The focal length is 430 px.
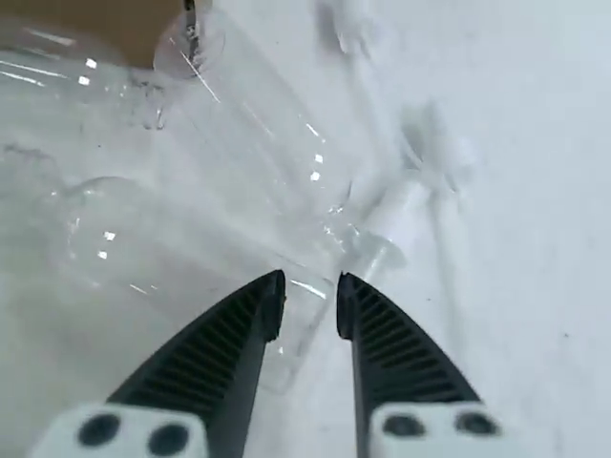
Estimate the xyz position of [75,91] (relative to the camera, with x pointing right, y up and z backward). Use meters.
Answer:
(-0.111, 0.064, -0.201)

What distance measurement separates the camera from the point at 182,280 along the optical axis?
6.86 inches

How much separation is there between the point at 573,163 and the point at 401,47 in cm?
11.5

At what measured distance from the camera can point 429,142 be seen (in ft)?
0.721

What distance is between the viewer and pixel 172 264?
6.93 inches

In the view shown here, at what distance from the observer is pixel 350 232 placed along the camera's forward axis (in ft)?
0.630

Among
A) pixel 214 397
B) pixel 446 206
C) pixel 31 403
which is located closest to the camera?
pixel 214 397

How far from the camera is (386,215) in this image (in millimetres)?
196

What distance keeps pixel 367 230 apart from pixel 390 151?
0.048 metres

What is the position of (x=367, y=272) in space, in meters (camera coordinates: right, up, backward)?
(0.023, -0.019, -0.186)

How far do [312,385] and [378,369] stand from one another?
0.248 ft

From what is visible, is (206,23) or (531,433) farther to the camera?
(206,23)

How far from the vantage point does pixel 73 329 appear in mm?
161

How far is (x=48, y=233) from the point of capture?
0.173 metres

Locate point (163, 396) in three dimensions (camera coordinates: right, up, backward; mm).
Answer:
(-30, -33, -85)

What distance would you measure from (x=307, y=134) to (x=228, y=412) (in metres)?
0.152

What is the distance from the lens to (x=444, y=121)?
0.760ft

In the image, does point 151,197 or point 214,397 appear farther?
point 151,197

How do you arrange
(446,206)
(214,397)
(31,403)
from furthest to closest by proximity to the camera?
(446,206) > (31,403) > (214,397)

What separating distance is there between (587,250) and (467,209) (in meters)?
0.064

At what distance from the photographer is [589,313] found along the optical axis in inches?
7.79

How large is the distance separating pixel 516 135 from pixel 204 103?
167mm
